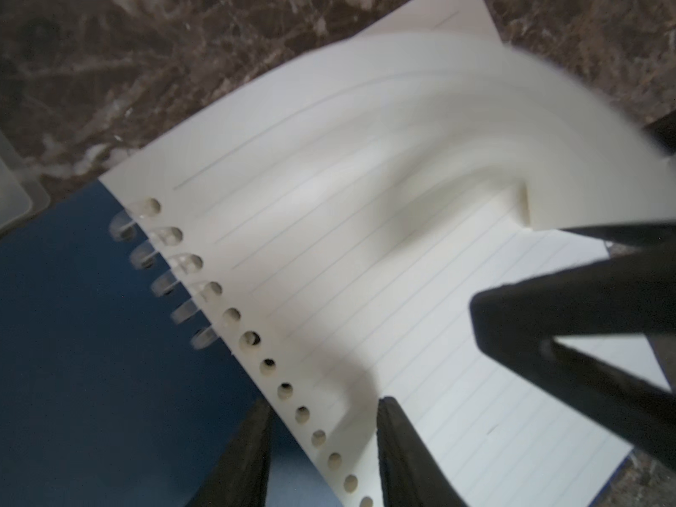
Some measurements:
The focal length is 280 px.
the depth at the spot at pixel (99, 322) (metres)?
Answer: roughly 0.081 metres
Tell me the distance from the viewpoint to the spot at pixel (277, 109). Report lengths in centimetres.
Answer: roughly 9.3 centimetres
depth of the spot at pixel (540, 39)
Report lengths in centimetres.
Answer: roughly 13.2 centimetres
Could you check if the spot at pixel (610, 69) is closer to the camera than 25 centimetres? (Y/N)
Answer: Y
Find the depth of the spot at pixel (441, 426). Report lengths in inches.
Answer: roughly 4.3 inches
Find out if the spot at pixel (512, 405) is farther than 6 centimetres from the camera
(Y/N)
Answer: Y
